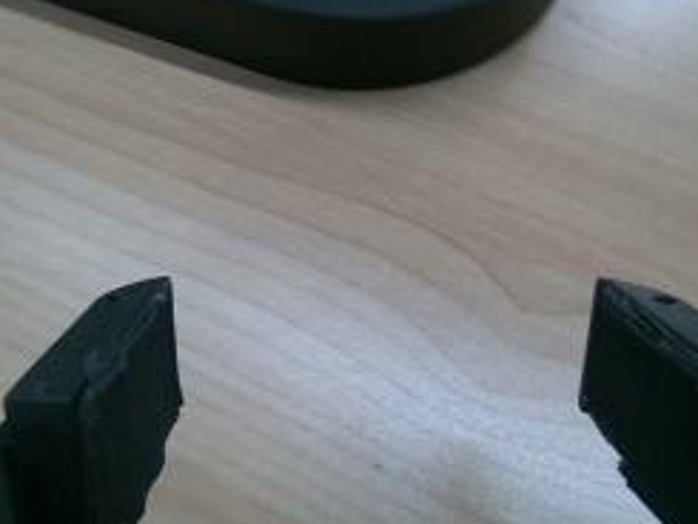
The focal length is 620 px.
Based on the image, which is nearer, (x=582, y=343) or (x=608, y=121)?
(x=582, y=343)

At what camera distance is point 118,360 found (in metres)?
0.074

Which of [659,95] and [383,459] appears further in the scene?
[659,95]

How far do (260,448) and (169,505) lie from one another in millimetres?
25

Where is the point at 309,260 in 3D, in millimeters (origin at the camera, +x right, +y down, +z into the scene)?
(-11, 0, 173)

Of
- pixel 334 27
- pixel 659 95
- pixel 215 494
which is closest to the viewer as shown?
pixel 215 494

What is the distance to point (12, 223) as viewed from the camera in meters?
0.178

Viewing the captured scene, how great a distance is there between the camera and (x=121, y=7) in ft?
0.669

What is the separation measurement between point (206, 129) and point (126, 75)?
1.45 inches

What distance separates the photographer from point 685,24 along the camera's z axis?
212 mm

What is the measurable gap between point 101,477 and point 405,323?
0.107m

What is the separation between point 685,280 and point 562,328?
0.038m

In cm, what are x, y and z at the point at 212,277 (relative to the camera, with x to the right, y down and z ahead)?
(-3.8, 0.4, 17.1)

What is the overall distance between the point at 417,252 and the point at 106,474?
0.389ft

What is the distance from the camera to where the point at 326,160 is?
18.8cm

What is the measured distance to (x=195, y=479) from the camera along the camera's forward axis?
147 mm

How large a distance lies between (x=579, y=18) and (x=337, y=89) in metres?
0.087

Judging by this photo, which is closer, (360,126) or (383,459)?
(383,459)

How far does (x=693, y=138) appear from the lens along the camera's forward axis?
19.1 centimetres

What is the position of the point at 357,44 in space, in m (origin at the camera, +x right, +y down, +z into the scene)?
(0.002, -0.063, 0.182)

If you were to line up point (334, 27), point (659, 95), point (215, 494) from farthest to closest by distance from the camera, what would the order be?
point (659, 95), point (334, 27), point (215, 494)

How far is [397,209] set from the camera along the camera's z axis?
0.180 meters

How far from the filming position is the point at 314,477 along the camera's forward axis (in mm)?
147
